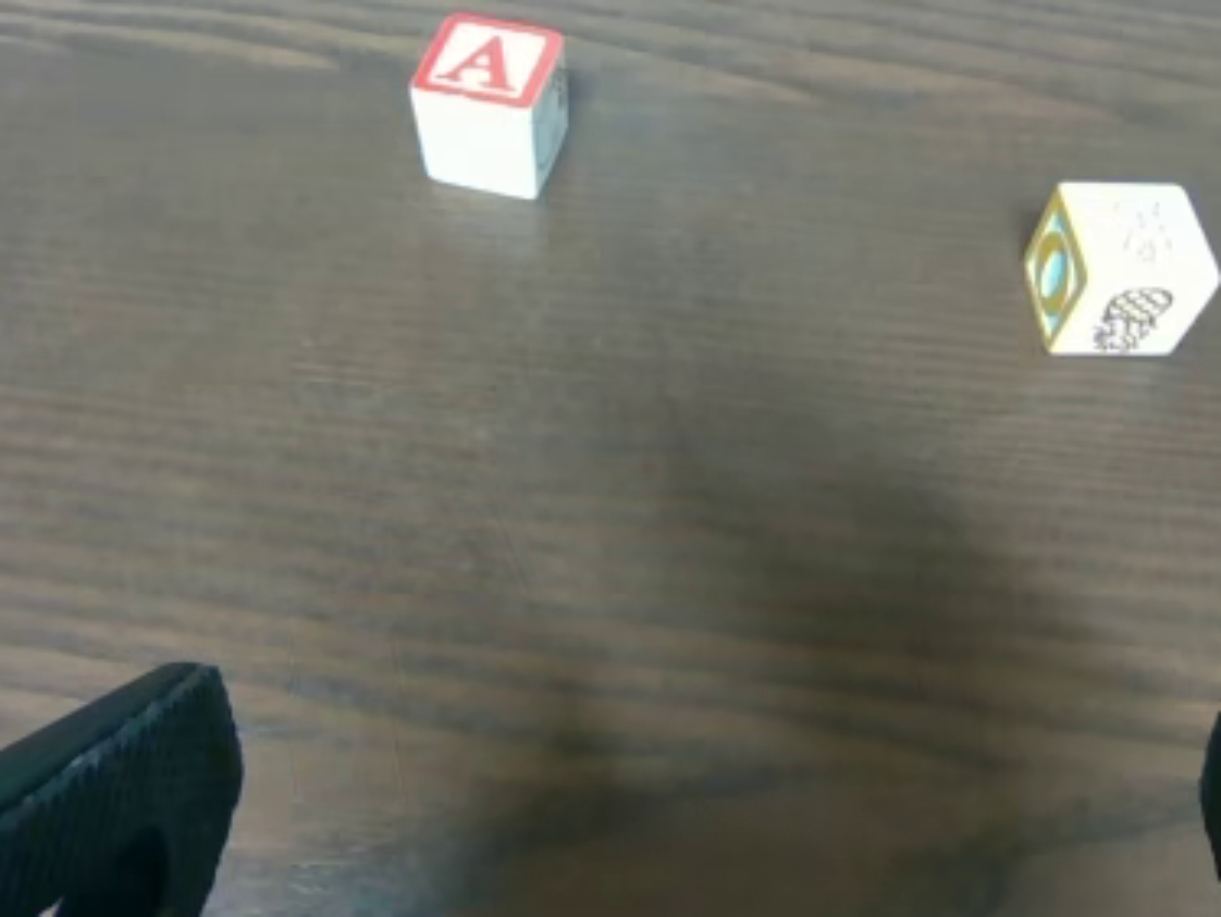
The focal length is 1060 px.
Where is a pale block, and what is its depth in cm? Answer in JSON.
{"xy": [491, 79], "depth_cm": 25.1}
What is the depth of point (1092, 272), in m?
0.23
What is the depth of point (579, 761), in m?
0.19
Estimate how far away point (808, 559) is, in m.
0.22
